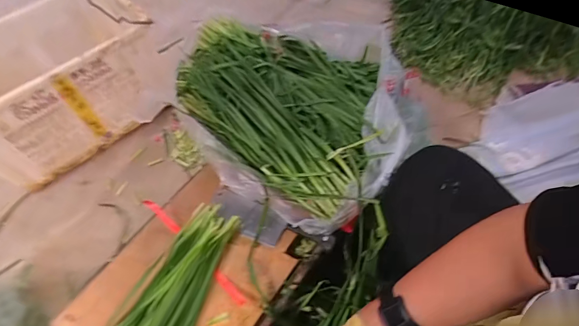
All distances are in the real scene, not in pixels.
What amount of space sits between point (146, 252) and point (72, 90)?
25.76 inches

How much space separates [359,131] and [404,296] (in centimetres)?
40.3

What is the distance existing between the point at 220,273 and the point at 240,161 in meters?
0.216

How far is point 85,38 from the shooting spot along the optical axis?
139.7 centimetres

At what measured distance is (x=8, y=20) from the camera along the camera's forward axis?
1252mm

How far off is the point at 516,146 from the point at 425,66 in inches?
17.18

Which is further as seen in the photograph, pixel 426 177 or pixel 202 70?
pixel 202 70

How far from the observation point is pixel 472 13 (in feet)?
4.107

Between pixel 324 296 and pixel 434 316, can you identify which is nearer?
pixel 434 316

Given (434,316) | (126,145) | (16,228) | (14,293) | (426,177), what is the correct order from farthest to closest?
(126,145), (16,228), (14,293), (426,177), (434,316)

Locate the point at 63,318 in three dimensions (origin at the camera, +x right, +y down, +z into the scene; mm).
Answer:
(-398, 274, 606)

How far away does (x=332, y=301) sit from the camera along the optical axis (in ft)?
2.233

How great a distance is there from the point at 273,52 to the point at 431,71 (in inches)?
29.76

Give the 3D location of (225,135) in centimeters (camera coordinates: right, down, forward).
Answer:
(-13.4, -5.8, 71.0)

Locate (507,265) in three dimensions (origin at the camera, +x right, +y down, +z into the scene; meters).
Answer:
(0.231, 0.108, 0.355)

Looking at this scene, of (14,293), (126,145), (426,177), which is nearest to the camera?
(426,177)

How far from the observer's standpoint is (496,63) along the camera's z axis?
1186mm

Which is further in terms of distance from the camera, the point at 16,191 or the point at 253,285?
the point at 16,191

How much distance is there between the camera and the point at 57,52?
136.9 cm

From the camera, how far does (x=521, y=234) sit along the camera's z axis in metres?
0.343

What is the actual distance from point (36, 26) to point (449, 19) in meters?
1.572

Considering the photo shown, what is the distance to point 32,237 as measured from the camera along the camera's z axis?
1019 mm

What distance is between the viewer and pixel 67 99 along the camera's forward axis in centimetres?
106.0
